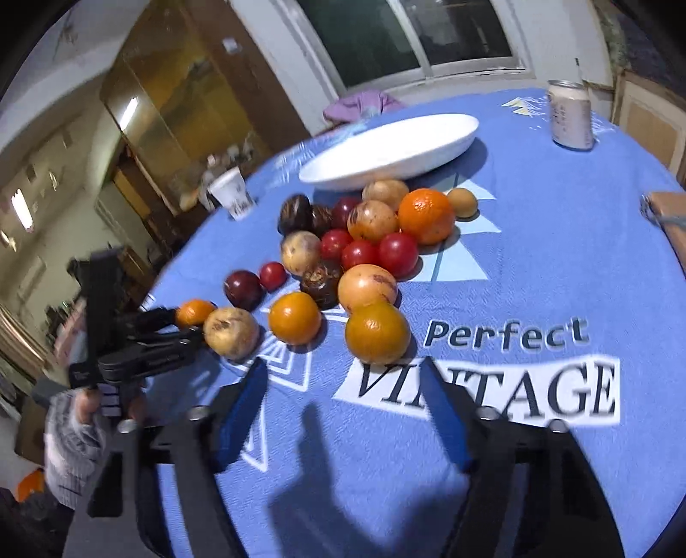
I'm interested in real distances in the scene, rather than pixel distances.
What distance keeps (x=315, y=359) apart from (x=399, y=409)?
2.90 inches

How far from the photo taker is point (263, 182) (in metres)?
0.588

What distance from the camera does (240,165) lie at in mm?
1358

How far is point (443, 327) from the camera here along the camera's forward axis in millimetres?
154

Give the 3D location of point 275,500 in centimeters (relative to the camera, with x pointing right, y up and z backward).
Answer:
(-4.1, -12.1, -11.6)

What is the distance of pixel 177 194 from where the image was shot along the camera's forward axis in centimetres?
168.4

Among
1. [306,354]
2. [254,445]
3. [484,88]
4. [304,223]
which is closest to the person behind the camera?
[254,445]

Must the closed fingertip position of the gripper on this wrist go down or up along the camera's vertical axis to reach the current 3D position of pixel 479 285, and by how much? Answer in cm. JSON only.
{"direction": "up", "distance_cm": 4.2}

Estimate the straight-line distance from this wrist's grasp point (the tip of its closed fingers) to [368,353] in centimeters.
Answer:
1.8

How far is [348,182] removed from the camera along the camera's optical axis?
0.271m

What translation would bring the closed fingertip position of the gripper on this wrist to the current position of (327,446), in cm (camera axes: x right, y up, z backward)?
(-1.1, -5.0, -0.2)

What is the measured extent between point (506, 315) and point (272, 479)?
173 millimetres

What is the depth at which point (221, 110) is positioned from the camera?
3.552 feet

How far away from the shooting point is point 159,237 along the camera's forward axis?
1.693 meters

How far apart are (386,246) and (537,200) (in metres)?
0.154

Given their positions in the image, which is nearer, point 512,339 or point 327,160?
point 512,339

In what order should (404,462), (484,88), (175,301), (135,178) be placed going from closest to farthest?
(404,462) < (175,301) < (484,88) < (135,178)

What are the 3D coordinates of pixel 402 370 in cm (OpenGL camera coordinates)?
(3.3, -4.5, -14.6)

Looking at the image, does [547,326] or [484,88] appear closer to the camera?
[547,326]

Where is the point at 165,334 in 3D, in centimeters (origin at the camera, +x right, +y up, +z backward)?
(-15.4, -3.5, -18.8)

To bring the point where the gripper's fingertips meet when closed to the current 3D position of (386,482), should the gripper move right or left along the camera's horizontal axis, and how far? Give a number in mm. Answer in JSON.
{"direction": "right", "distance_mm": 19}

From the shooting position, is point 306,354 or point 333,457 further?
point 306,354

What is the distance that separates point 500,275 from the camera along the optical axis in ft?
0.517

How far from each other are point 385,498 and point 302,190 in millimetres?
428

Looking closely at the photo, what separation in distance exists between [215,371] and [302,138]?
1.558 meters

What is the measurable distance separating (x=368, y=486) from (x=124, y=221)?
498.3cm

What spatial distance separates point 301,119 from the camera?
1.382 metres
